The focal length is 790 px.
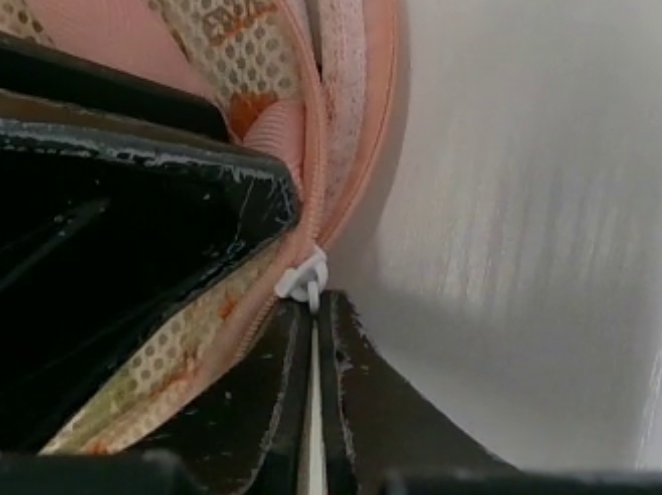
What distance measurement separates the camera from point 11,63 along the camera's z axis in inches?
4.75

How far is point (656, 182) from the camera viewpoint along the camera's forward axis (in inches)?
5.03

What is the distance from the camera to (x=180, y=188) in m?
0.112

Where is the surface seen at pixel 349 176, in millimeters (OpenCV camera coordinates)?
(3, -13, 145)

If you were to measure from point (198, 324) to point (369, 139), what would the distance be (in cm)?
4.7

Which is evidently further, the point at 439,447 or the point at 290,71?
the point at 290,71

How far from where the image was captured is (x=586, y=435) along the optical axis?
133 millimetres

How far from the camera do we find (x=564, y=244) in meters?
0.134

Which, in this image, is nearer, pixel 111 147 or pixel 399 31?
pixel 111 147

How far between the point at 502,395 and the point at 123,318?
6.6 centimetres

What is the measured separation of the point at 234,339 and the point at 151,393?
21 mm

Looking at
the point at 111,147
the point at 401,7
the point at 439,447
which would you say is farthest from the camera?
the point at 401,7

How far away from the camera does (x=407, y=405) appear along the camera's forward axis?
92mm

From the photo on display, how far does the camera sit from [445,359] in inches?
5.61

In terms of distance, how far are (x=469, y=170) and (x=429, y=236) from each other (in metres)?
0.014

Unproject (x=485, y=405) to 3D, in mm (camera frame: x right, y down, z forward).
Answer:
(27, 28, 140)

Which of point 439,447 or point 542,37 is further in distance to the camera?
point 542,37

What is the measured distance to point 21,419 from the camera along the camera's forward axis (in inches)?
4.25

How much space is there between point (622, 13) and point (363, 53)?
4.6 cm

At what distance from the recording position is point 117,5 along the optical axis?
0.485ft

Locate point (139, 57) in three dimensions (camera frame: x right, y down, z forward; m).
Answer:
(-0.036, -0.036, 0.146)

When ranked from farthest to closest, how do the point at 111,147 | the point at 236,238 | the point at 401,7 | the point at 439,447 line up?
the point at 401,7 > the point at 236,238 > the point at 111,147 > the point at 439,447

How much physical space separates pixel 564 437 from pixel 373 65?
7.4 cm
